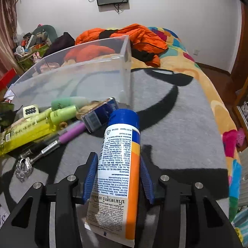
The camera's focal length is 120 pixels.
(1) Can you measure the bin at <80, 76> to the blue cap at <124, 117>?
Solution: Around 0.089 meters.
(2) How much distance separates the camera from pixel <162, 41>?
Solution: Around 0.632 meters.
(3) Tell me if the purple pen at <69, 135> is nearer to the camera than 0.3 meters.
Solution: Yes.
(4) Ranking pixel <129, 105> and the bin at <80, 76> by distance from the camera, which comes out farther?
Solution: Pixel <129, 105>.
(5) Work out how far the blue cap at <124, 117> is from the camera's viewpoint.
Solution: Around 0.121 meters.
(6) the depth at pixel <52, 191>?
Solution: Around 0.058 meters.
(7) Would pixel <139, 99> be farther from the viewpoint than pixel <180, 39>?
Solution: No.
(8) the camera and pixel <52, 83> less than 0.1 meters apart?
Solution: No.
